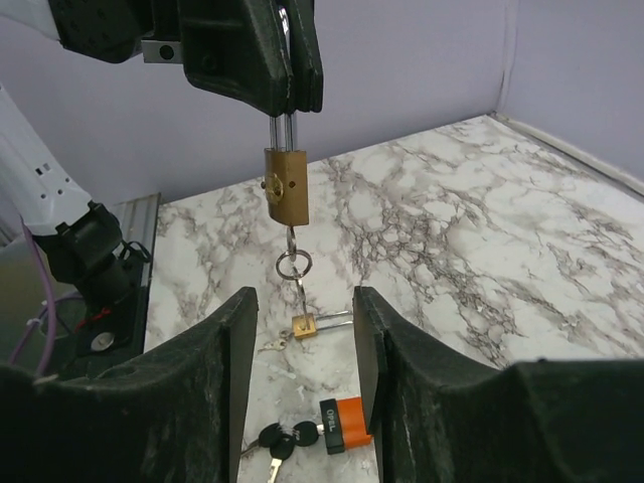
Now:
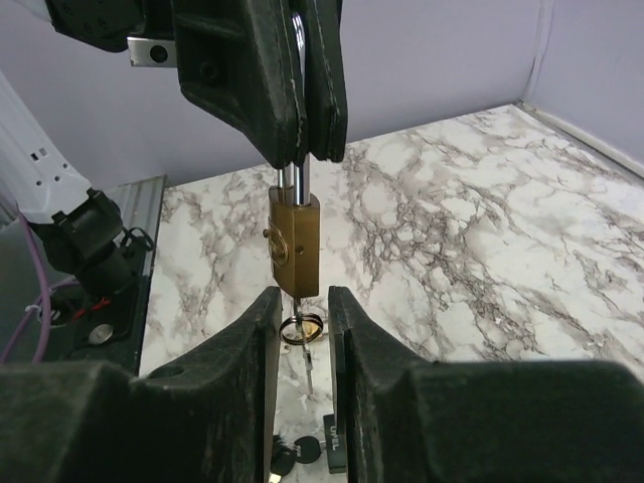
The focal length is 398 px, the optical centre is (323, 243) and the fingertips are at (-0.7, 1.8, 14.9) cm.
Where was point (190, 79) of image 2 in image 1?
[194, 71]
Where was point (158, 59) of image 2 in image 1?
[166, 57]
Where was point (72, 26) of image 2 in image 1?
[79, 42]
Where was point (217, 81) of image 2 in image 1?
[217, 71]
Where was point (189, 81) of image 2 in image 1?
[194, 72]
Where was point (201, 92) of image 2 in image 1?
[205, 78]
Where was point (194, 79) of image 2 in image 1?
[197, 71]
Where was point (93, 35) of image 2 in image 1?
[97, 49]
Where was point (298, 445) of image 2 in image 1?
[297, 430]
